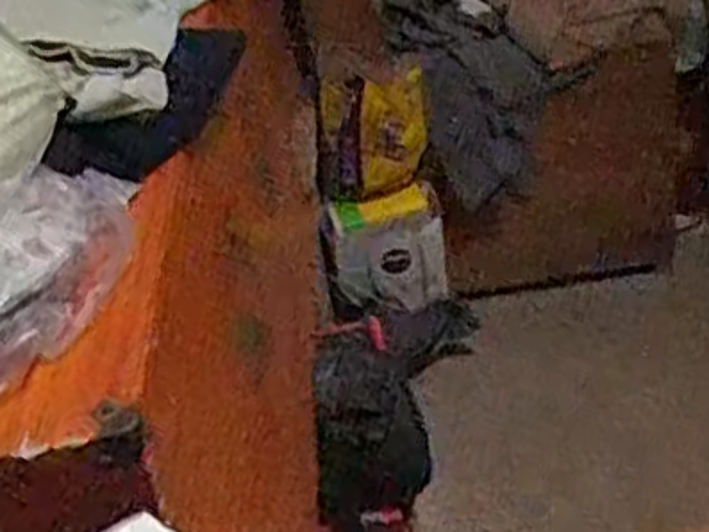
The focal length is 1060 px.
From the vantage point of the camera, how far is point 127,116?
0.82 m

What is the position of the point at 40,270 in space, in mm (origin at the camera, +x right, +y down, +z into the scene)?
(-182, 1, 644)

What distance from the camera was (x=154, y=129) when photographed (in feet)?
2.71

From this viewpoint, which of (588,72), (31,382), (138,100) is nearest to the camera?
(31,382)

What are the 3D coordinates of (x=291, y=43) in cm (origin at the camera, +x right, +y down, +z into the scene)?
(-10.2, -36.3, 172.2)

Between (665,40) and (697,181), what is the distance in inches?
10.52

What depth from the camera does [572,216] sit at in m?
1.92

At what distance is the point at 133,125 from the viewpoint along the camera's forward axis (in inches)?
32.10

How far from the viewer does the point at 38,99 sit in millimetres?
704

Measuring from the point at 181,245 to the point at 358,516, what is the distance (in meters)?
0.55

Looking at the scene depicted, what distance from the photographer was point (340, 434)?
123.1 cm

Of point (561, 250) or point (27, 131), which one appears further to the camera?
point (561, 250)

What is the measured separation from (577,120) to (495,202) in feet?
0.66

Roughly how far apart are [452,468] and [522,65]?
26.82 inches

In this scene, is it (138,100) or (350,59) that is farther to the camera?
(350,59)

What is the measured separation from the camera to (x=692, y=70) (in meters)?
1.83

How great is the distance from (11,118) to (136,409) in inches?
8.25

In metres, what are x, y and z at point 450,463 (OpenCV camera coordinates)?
(0.161, 0.323, 1.766)

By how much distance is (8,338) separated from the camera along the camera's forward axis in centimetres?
62.6

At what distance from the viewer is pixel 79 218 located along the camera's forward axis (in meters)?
0.69

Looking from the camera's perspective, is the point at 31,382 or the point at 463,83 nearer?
the point at 31,382

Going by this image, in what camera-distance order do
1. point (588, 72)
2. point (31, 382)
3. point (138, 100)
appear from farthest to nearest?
point (588, 72)
point (138, 100)
point (31, 382)

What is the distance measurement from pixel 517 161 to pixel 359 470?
0.79 m
